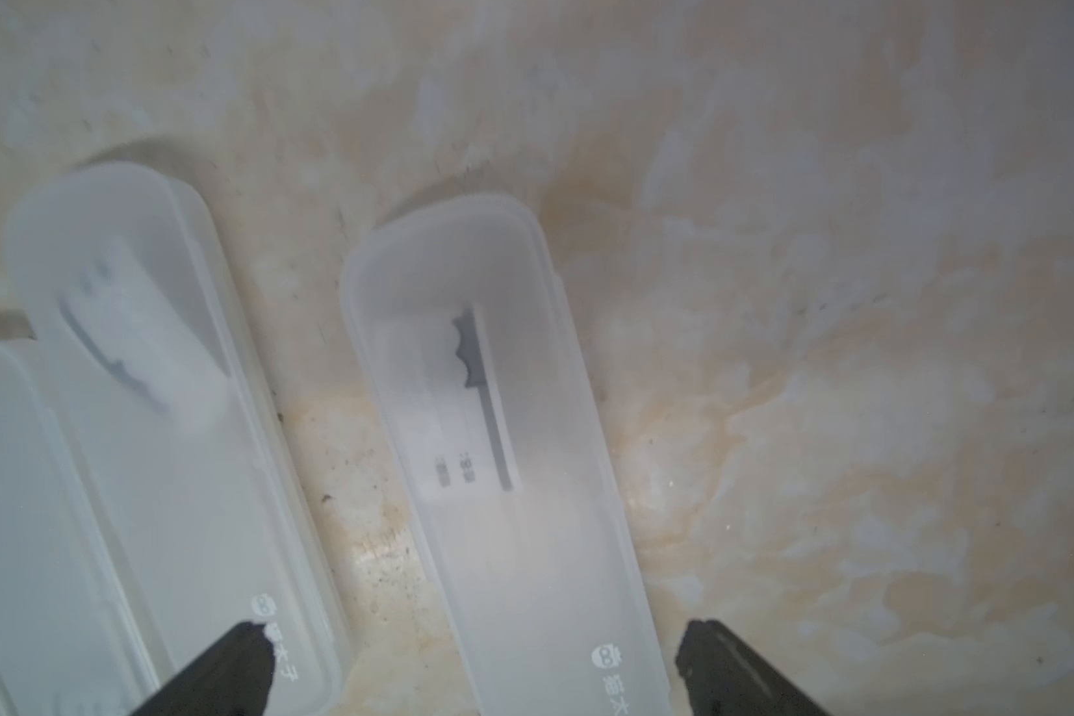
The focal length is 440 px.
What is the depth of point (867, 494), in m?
0.160
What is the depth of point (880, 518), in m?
0.161
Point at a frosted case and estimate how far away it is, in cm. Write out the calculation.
Pixel: (457, 315)
Edge pixels: (416, 517), (607, 456)
Apparent size = √((607 - 416)² + (517 - 456)²) = 201 px
Physical size ≈ 8.0 cm
Distance from the camera = focal length × physical size / apparent size = 440 × 8.0 / 201 = 17.5 cm
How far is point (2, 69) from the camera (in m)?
0.165
